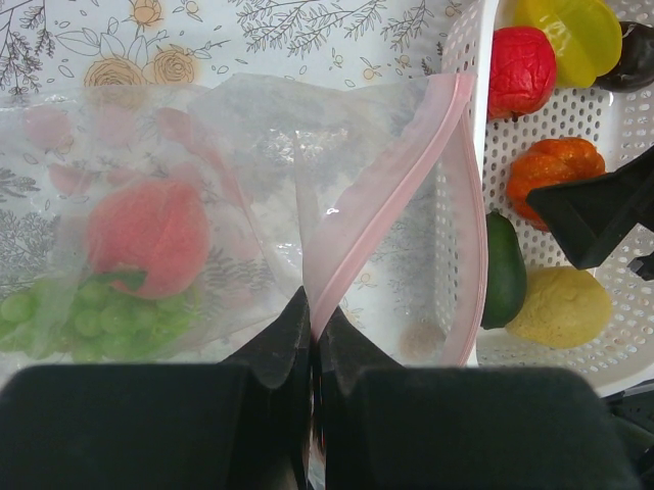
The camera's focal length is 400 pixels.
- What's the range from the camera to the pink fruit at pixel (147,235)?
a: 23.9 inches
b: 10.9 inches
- b
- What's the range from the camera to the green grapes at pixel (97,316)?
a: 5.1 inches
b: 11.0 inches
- b
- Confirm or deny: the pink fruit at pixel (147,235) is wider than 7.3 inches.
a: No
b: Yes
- a
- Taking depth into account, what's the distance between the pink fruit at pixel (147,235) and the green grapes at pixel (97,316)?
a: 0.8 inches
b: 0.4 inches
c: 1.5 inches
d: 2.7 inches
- d
